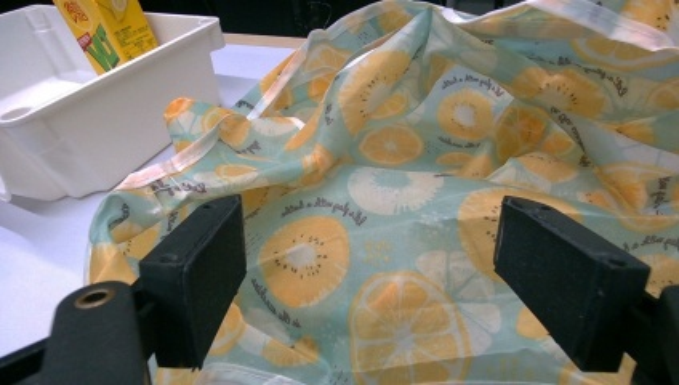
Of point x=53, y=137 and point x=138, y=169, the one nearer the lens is point x=53, y=137.
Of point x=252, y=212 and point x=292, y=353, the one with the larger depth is point x=252, y=212.
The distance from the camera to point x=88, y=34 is 33.2 cm.
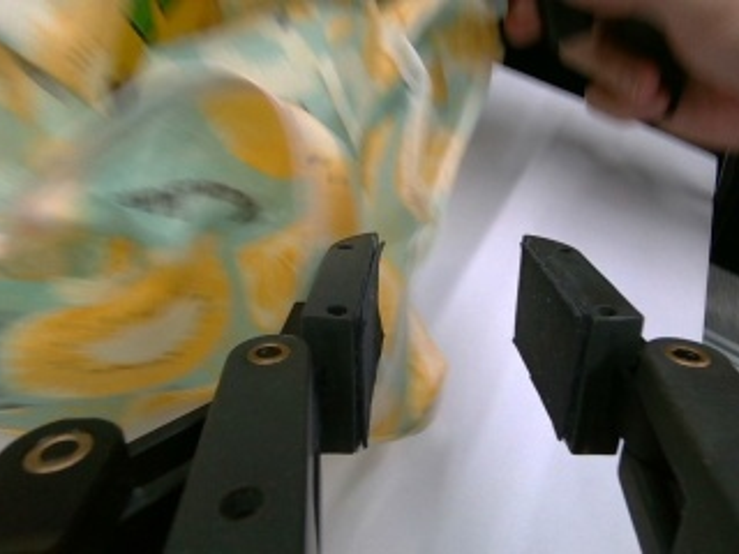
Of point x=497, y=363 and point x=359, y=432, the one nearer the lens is point x=359, y=432.
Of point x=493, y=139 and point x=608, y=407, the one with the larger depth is point x=493, y=139.
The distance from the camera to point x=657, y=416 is 6.5 cm.
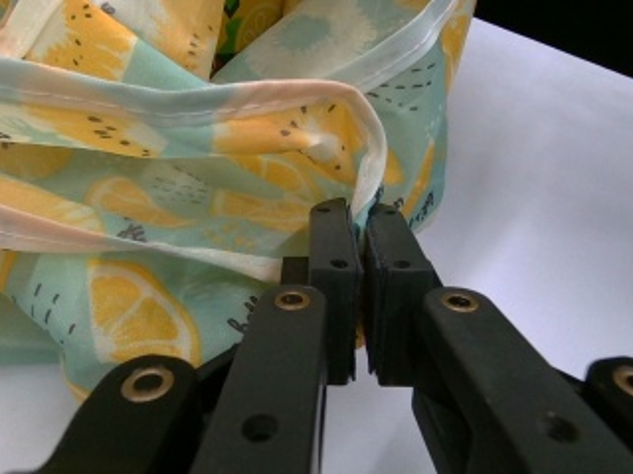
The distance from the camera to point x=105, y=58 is 10.8 cm.
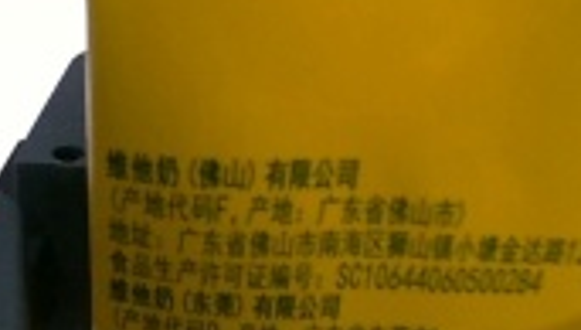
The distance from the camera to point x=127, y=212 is 6.1 cm.
